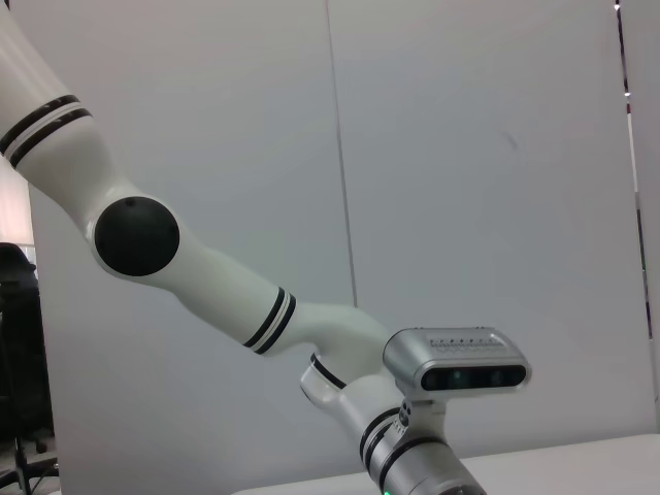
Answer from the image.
Along the camera's viewing axis, the point at 177,370 is 34.2 in out.
The additional distance from the camera to the point at 555,266, beyond the point at 91,174, is 16.6 in.
In this image, the depth of the point at 468,215 is roughly 35.1 in.
